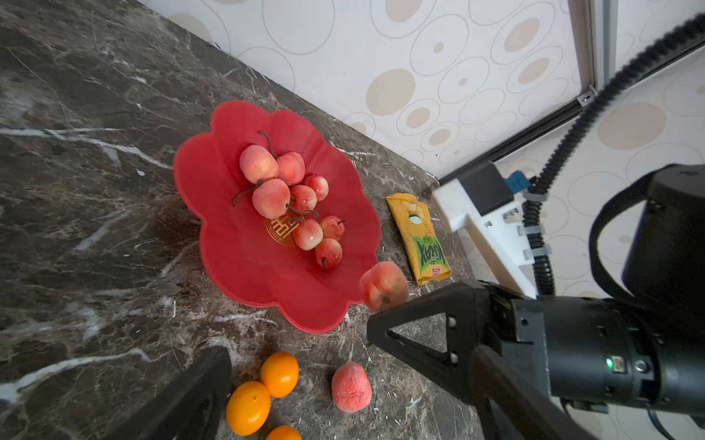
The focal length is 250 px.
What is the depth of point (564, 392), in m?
0.139
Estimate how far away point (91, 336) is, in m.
0.165
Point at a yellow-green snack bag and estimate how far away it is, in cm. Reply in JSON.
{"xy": [409, 211], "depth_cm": 52.7}
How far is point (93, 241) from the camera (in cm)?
18.4
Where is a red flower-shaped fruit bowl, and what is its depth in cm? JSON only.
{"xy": [260, 269], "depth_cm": 26.1}
